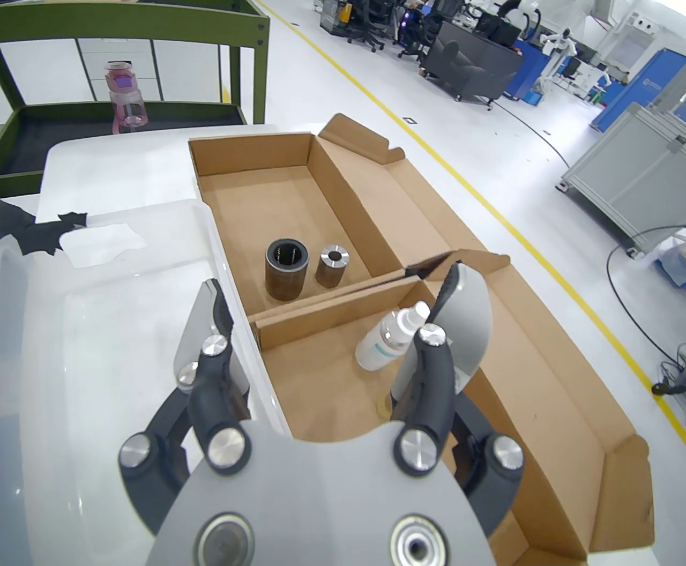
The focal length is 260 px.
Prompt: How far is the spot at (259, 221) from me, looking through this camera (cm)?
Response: 41.3 centimeters

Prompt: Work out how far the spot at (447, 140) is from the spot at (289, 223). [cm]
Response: 241.7 centimeters

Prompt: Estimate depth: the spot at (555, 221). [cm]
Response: 192.5 centimeters

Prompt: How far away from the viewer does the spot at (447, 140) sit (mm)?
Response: 2247 millimeters

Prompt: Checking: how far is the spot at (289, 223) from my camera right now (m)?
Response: 0.422 meters

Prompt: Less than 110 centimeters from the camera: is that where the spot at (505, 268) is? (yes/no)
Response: Yes

